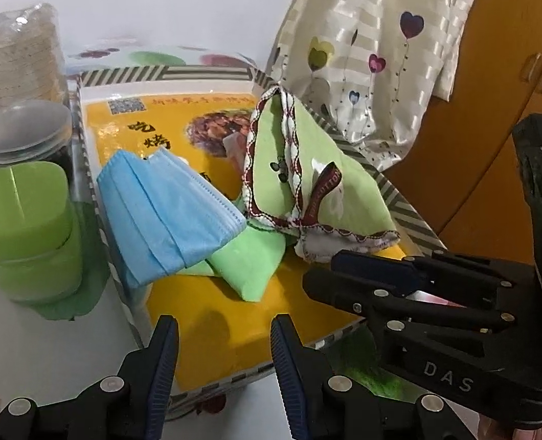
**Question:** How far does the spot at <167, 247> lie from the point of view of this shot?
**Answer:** 5.3 inches

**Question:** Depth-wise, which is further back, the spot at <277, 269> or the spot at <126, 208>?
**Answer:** the spot at <277, 269>

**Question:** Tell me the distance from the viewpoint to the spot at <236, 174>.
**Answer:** 9.9 inches

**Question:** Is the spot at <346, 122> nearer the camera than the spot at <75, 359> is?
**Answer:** no

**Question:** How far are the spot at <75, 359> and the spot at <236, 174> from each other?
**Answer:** 7.1 inches

